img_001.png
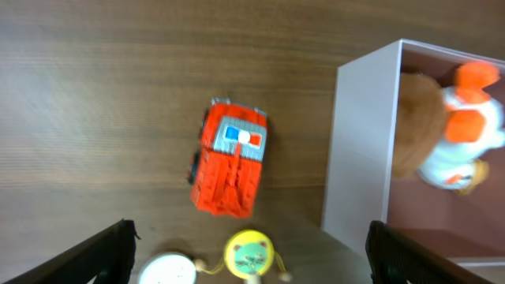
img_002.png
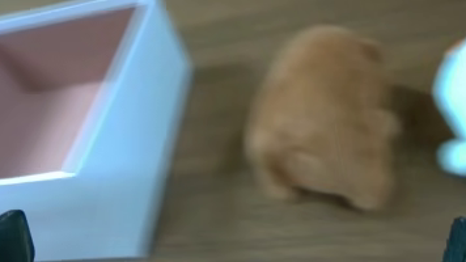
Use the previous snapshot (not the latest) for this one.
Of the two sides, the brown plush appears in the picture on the right.
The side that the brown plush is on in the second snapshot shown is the right.
